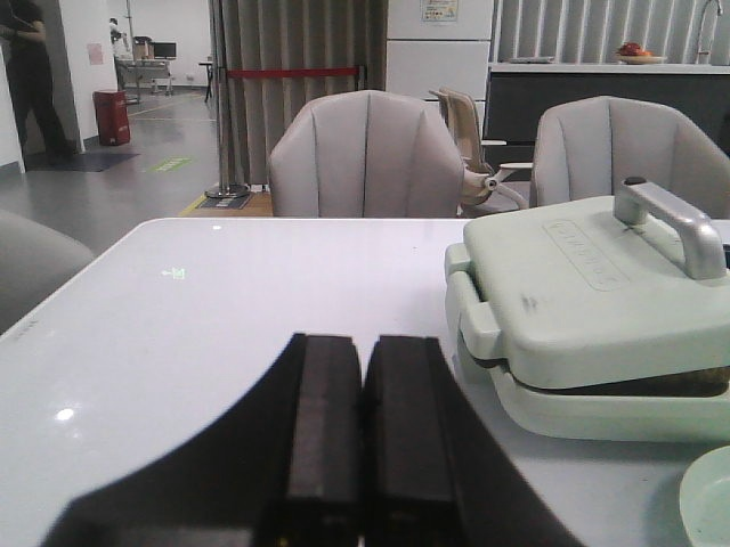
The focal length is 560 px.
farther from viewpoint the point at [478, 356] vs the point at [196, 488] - The point at [478, 356]
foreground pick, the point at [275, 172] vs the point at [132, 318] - The point at [132, 318]
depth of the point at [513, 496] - 7cm
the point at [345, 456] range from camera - 8cm
